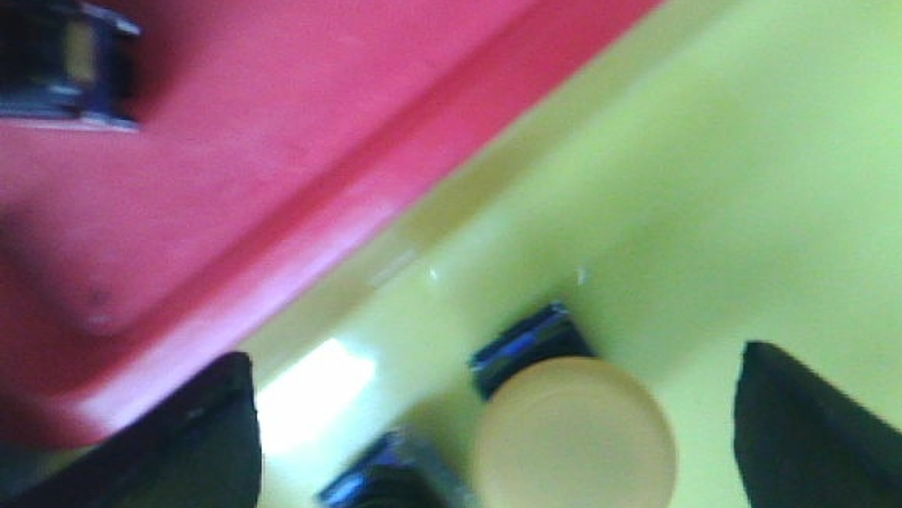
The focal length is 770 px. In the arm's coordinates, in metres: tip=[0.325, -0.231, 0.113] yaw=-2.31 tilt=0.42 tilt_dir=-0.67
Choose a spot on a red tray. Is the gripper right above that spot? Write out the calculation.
Red tray: pixel (354, 8)
Going straight down, the gripper lands at: (516, 374)
Error right in the picture ~ -0.045 m
Error up in the picture ~ 0.093 m
Picture right, in the arm's axes = (cos(yaw), sin(yaw)) = (cos(-2.31), sin(-2.31)) = (-0.674, -0.739)
Picture up, in the arm's axes = (-sin(yaw), cos(yaw)) = (0.739, -0.674)
Move = error right * picture right + error up * picture up = -0.045 * (-0.674, -0.739) + 0.093 * (0.739, -0.674) = (0.099, -0.029) m
Goal = tip + move = (0.325, -0.231) + (0.099, -0.029) = (0.424, -0.260) m
Distance to move = sqrt(0.099**2 + (-0.029)**2) = 0.103 m
Lined up (within 0.02 m)? 0.103 >= 0.02, so no
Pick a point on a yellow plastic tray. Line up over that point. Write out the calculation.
Yellow plastic tray: pixel (770, 167)
Going straight down, the gripper lands at: (516, 374)
Error right in the picture ~ 0.071 m
Error up in the picture ~ 0.045 m
Picture right, in the arm's axes = (cos(yaw), sin(yaw)) = (cos(-2.31), sin(-2.31)) = (-0.674, -0.739)
Picture up, in the arm's axes = (-sin(yaw), cos(yaw)) = (0.739, -0.674)
Move = error right * picture right + error up * picture up = 0.071 * (-0.674, -0.739) + 0.045 * (0.739, -0.674) = (-0.015, -0.083) m
Goal = tip + move = (0.325, -0.231) + (-0.015, -0.083) = (0.310, -0.314) m
Distance to move = sqrt((-0.015)**2 + (-0.083)**2) = 0.084 m
Lined up before the move (within 0.02 m)? 0.084 >= 0.02, so no
